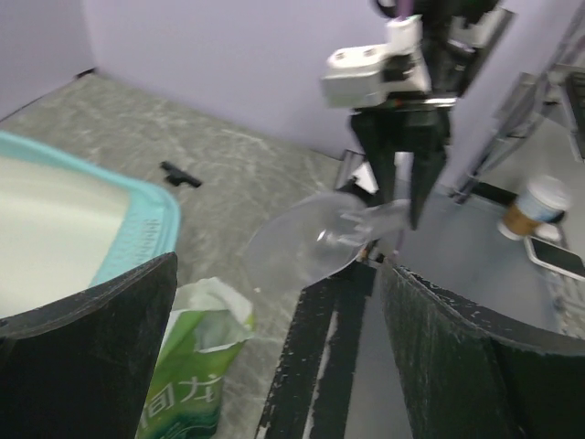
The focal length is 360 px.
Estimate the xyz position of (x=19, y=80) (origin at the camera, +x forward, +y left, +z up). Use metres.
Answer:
(0.772, 0.592, 0.309)

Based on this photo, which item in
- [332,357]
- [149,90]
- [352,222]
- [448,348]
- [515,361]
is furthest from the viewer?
[149,90]

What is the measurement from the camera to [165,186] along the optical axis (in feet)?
2.400

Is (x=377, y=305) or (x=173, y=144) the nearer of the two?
(x=377, y=305)

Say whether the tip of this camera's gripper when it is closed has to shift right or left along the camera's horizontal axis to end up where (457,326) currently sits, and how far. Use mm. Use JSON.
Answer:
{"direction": "right", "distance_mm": 44}

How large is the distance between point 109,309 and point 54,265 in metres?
0.582

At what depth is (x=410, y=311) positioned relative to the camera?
0.109 metres

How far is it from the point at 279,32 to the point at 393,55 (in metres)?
0.631

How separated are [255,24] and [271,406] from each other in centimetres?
74.2

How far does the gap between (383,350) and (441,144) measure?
0.400 m

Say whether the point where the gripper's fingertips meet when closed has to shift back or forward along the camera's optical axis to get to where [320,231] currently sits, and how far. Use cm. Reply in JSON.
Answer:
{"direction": "forward", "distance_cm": 12.7}

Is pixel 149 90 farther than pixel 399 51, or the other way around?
pixel 149 90

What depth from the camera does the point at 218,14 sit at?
2.551 feet

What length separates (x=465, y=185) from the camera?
85.7 cm

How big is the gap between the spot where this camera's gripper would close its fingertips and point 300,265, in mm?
119

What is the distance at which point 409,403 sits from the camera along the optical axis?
0.364ft

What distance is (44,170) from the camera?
1.896 ft

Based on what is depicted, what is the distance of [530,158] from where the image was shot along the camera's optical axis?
85.3 centimetres

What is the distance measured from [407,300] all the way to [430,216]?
0.775 m

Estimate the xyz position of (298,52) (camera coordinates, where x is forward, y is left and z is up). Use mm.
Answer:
(788, -16, 374)

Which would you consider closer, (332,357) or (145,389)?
(145,389)

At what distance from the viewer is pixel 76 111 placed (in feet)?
2.707

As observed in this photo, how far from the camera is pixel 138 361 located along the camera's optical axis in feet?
0.375

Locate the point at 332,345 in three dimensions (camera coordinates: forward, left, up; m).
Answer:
(0.578, -0.066, -0.200)

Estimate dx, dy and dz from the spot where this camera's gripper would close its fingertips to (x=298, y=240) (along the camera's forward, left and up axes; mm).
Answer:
(126, -11, 3)

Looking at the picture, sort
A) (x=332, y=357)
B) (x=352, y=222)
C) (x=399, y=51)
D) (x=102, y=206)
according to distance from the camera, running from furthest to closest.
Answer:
(x=102, y=206), (x=332, y=357), (x=352, y=222), (x=399, y=51)

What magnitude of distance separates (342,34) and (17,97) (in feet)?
2.374
